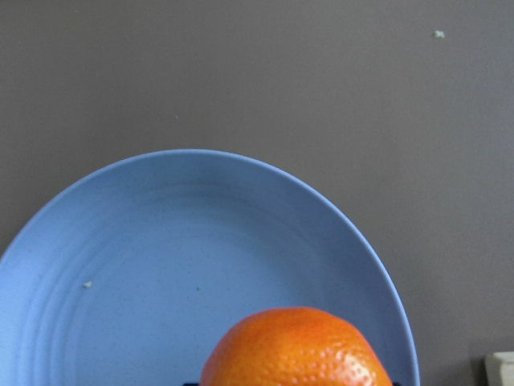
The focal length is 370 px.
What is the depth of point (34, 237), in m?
0.203
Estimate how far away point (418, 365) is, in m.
0.195
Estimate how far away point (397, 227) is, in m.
0.209
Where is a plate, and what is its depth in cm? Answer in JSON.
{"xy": [129, 275], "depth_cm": 21.9}
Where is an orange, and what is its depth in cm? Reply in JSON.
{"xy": [299, 346], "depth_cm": 11.8}
